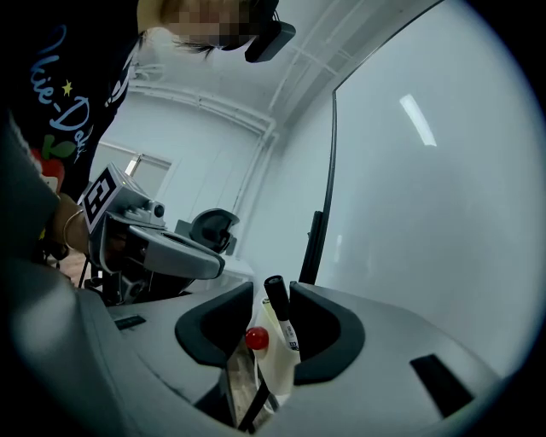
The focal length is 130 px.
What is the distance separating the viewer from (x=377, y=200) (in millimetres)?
161

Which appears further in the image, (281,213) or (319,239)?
(281,213)

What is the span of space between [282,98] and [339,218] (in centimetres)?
244.1

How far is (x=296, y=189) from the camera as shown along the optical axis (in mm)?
1113

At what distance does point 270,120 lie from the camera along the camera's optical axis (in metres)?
1.702

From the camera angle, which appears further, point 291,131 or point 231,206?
point 291,131

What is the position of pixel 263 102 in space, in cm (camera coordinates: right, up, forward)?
(-21.2, 210.0, 191.9)

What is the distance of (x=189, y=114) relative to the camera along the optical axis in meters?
1.570

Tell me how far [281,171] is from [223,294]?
1.771m

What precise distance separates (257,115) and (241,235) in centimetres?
178.3

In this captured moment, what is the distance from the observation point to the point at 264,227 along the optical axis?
1550 mm

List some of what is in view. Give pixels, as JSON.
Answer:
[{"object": "white holder", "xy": [271, 363]}, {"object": "black whiteboard marker", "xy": [279, 308]}, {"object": "red cap", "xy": [255, 339]}]

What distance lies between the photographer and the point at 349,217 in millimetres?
206

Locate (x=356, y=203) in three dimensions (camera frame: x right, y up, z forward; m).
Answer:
(0.140, 0.023, 0.200)

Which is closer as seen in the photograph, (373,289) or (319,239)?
(373,289)

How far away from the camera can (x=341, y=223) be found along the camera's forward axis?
22.1 centimetres

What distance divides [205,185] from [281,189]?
3.313ft

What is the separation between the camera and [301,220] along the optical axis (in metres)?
0.865
